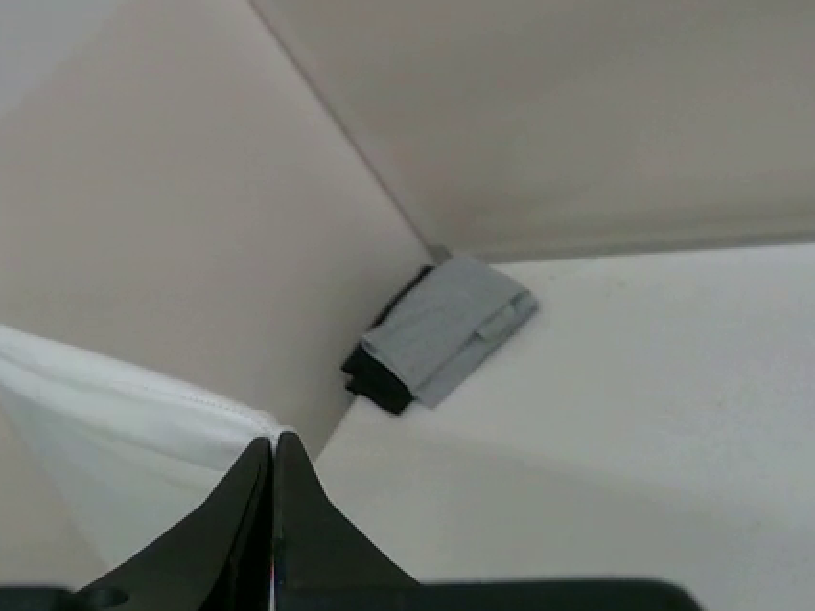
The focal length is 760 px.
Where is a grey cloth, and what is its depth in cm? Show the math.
Pixel: (465, 309)
Edge pixels: (397, 376), (499, 274)
Size in pixels = sqrt((499 - 397)^2 + (376 - 274)^2) = 144 px
Actual size ≈ 17.8 cm
Distance from the camera = focal length * actual size / size in pixels = 760 * 17.8 / 144 = 93.9 cm
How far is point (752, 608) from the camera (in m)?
0.527
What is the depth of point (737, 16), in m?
0.607
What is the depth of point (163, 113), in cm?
89.7
